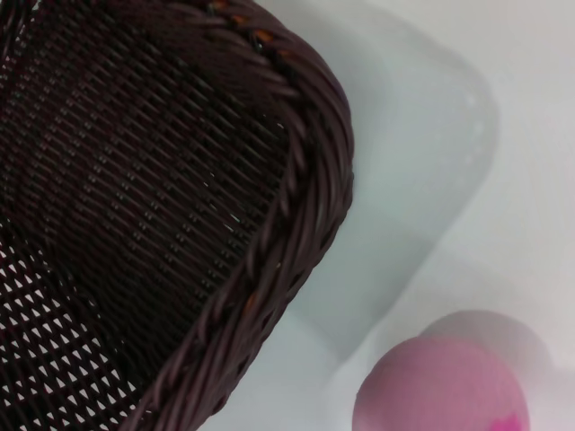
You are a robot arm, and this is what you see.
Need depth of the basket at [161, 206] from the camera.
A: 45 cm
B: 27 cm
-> B
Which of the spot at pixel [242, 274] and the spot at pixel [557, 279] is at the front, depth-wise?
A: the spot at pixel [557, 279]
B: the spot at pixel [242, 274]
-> B
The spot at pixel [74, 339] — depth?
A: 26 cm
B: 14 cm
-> A
